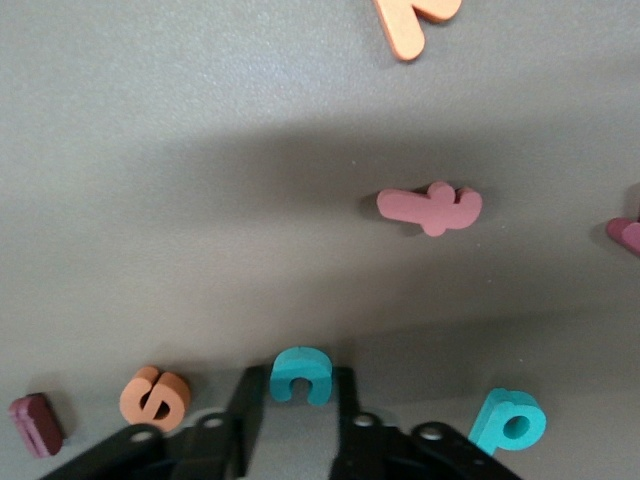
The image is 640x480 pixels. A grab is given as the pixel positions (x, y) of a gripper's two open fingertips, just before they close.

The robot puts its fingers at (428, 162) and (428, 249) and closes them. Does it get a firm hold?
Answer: Yes

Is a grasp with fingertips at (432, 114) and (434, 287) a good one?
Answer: Yes

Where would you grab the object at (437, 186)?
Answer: [[422, 149], [432, 261]]

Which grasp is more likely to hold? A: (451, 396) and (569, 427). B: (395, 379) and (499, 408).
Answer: A

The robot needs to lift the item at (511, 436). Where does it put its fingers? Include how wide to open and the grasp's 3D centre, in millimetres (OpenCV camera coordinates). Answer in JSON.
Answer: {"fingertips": [[456, 405], [559, 427]], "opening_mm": 46, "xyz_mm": [77, 71, 159]}

